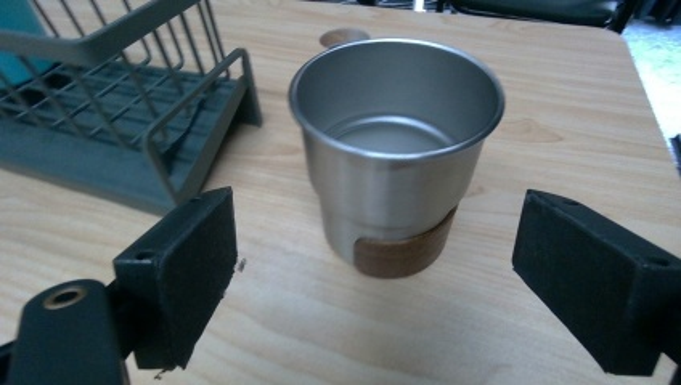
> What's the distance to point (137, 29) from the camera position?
13.7 cm
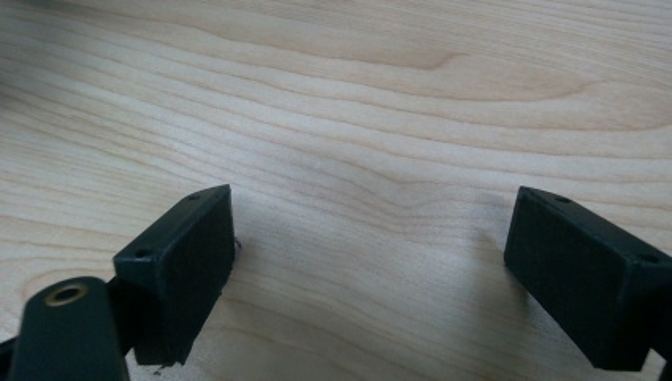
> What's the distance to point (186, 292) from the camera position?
6.8 cm
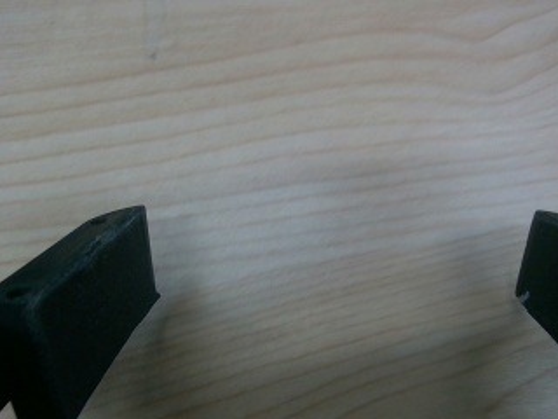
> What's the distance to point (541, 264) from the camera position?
7.7 cm
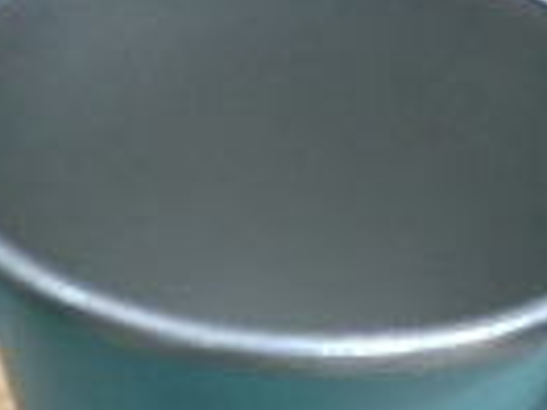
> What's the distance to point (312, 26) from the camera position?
13.7 cm
